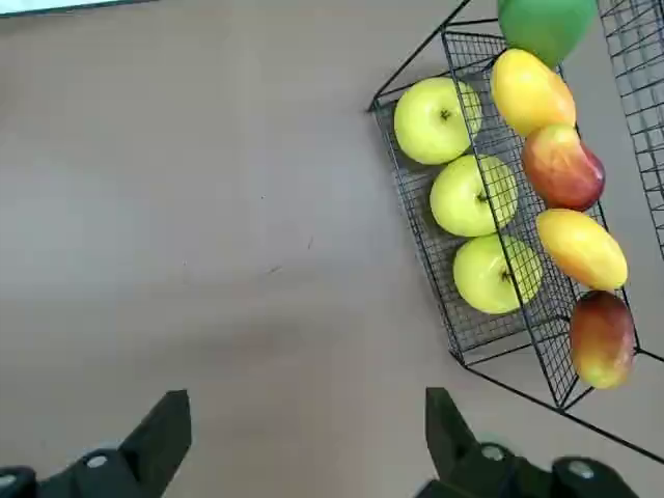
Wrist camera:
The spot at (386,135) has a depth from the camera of 59.9 centimetres.
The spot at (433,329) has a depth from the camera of 62.1 centimetres.
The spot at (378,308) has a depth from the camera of 61.8 centimetres.
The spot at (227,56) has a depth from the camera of 59.0 centimetres.
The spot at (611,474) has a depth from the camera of 8.9 centimetres.
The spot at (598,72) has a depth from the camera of 59.8 centimetres.
